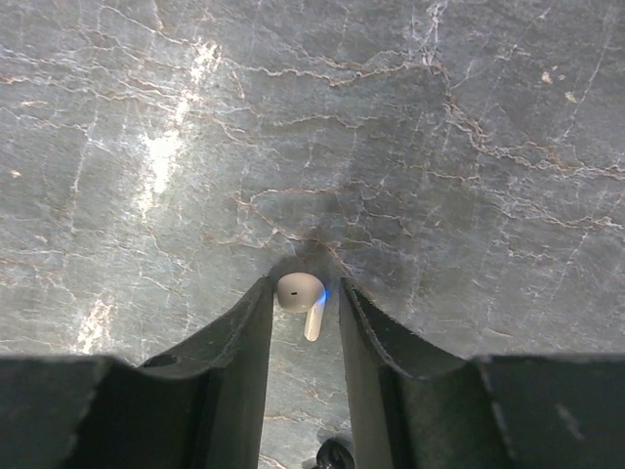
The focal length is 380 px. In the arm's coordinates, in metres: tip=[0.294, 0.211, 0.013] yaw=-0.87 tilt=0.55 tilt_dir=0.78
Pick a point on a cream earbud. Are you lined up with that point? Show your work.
Cream earbud: pixel (300, 290)
Spot straight below the gripper: (305, 288)
Offset right in the image ≈ -0.002 m
Offset up in the image ≈ -0.001 m
Image right, in the arm's axes = (cos(yaw), sin(yaw)) = (cos(-0.87), sin(-0.87)) = (0.645, -0.764)
Image up, in the arm's axes = (-sin(yaw), cos(yaw)) = (0.764, 0.645)
Move = offset right · image right + offset up · image up = -0.002 · (0.645, -0.764) + (-0.001) · (0.764, 0.645) = (-0.002, 0.001) m
Target = tip + move = (0.294, 0.211) + (-0.002, 0.001) = (0.292, 0.212) m
Length of the move = √((-0.002)² + 0.001²) = 0.002 m
Lined up (within 0.02 m)? 0.002 < 0.02, so yes
